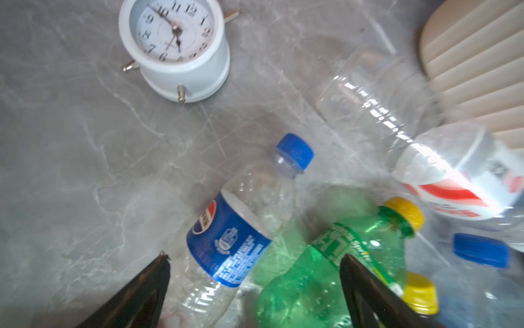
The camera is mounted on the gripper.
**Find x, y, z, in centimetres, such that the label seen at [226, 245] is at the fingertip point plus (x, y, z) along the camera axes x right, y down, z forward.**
(-1.9, 0.3, 3.2)

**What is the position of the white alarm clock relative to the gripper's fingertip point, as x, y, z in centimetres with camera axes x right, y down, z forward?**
(-6.9, -15.1, 5.9)

